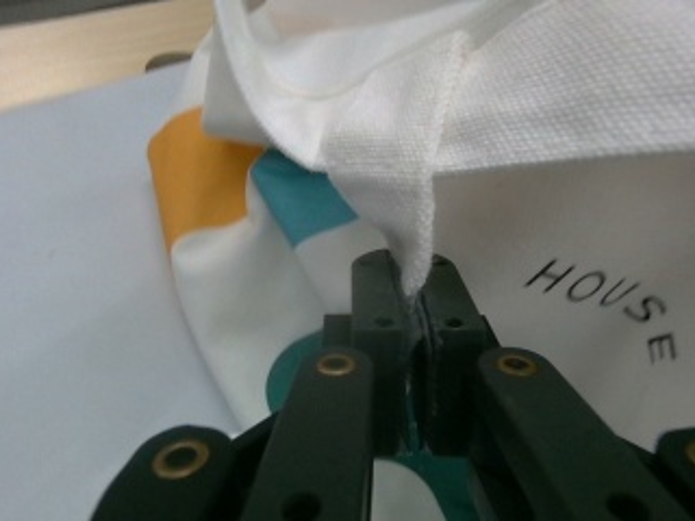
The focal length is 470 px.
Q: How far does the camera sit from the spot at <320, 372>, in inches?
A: 2.8in
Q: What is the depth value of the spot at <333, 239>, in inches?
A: 6.2in
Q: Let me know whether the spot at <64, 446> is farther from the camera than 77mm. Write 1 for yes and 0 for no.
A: 1
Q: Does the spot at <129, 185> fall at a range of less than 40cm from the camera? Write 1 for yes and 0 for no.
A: 1
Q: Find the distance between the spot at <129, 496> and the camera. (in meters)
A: 0.052m
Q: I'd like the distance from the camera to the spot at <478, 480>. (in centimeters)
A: 7.2cm
